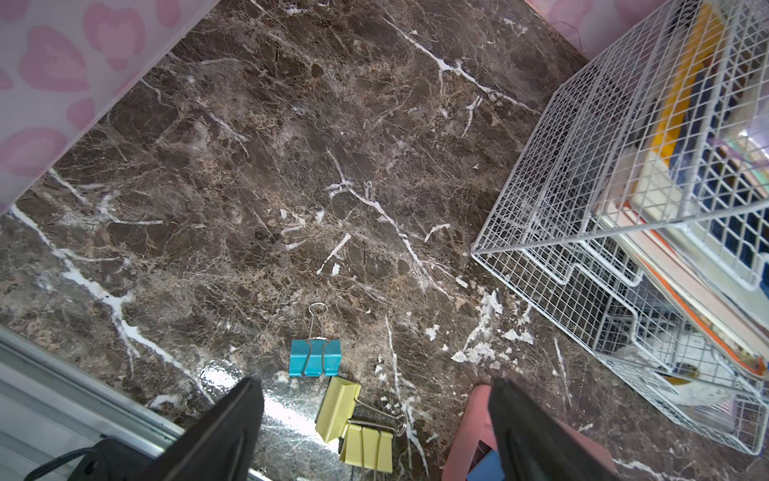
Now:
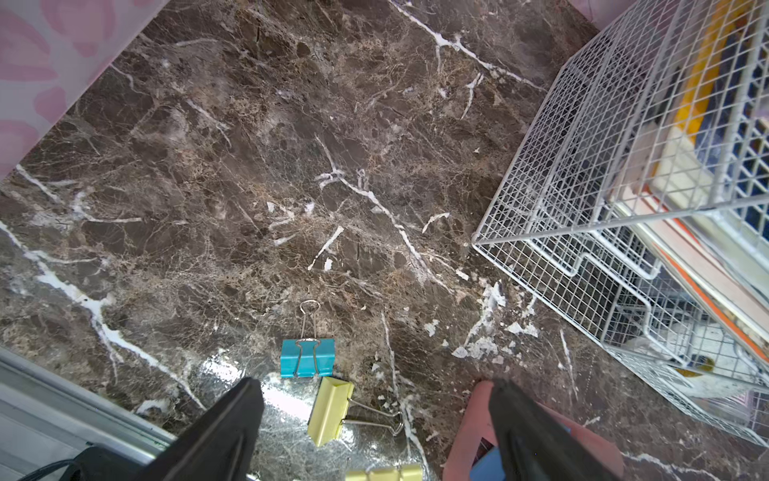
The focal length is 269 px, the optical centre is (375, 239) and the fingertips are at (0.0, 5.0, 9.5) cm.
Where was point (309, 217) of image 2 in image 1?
[319, 224]
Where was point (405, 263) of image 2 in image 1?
[408, 270]
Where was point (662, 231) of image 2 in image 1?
[641, 241]
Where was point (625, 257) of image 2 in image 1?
[611, 266]
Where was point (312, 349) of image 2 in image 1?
[321, 349]
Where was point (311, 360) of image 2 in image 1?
[319, 359]
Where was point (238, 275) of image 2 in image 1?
[251, 277]
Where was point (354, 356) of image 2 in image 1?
[359, 357]
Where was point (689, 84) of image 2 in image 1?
[663, 114]
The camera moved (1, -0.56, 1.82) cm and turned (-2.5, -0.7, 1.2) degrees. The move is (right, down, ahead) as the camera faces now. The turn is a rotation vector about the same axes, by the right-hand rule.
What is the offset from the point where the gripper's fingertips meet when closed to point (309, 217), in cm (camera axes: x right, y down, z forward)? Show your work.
Same point in image 1: (319, 224)
Lens distortion: small
Without the rotation = (319, 224) rotated by (2.5, 0.7, -1.2) degrees = (322, 213)
Parallax in x = 322 - 309 = 13 px
Pixels from centre = 322 - 375 = -53 px
Depth = (focal length * move right - pixels from centre * move ahead) / parallax = (269 * 1 - (-53) * 1.82) / 13 = (269 - (-96.46)) / 13 = 365.46 / 13 = 28.1 cm
Right of the camera = (x - centre x) * depth / focal length = (309 - 375) * 28.1 / 269 = -6.9 cm
Down from the camera = (y - centre y) * depth / focal length = (217 - 239) * 28.1 / 269 = -2.3 cm
From the fingertips = (right, down, depth) - fingertips = (-6.9, -2.3, 28.1) - (0.0, 5.0, 9.5) = (-6.9, -7.3, 18.6) cm
Between the fingers? no
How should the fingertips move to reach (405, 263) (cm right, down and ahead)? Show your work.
Same point in image 1: (408, 270)
Lens distortion: small
Without the rotation = (408, 270) rotated by (2.5, 0.7, -1.2) degrees = (412, 257)
Parallax in x = 412 - 405 = 7 px, too small to triangulate
Depth by eye: about 30.6 cm
Right of the camera: about 3.3 cm
Down from the camera: about 2.5 cm
From the fingertips = (right, down, depth) - fingertips = (3.3, 2.5, 30.6) - (0.0, 5.0, 9.5) = (3.3, -2.5, 21.1) cm
Between the fingers? no
